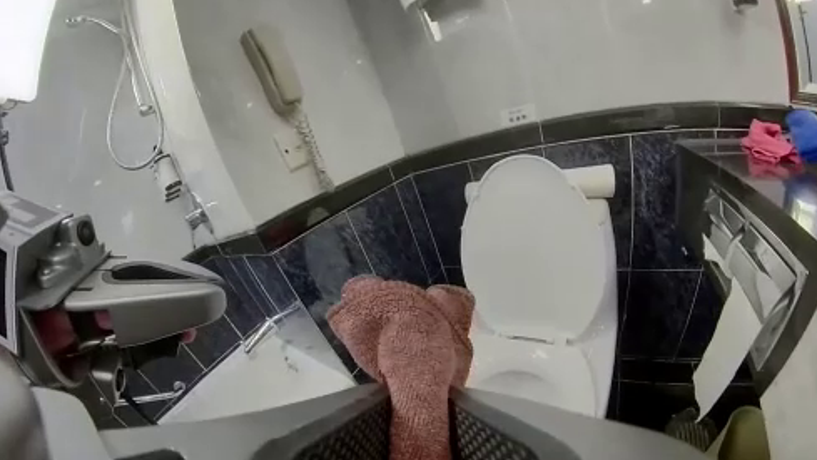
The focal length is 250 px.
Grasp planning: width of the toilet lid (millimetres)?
About 331 millimeters
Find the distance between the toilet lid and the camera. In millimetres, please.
About 574 millimeters
